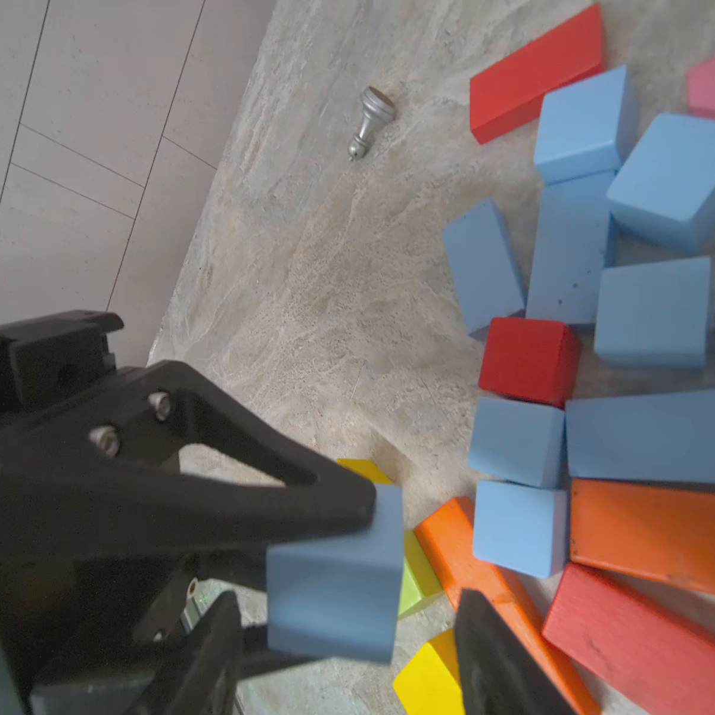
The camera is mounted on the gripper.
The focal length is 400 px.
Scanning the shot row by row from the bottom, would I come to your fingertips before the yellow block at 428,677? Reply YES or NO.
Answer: NO.
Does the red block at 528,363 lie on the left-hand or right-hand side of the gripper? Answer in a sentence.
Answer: I'd say right.
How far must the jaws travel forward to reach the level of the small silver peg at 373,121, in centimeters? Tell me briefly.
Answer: Estimated 26.6 cm.
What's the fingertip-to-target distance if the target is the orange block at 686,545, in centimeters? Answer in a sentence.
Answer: Distance is 11.9 cm.
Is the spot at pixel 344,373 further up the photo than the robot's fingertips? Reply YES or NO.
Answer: YES.
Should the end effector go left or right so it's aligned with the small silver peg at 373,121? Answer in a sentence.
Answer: I'm going with right.
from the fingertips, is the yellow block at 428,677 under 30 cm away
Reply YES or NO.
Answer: YES
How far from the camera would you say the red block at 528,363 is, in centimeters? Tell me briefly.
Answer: Maybe 16.6 cm.
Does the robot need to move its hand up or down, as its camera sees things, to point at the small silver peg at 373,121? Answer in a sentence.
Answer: Nudge it up.
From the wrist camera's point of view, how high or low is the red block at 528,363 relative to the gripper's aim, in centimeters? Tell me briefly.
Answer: Estimate: 1.9 cm up.
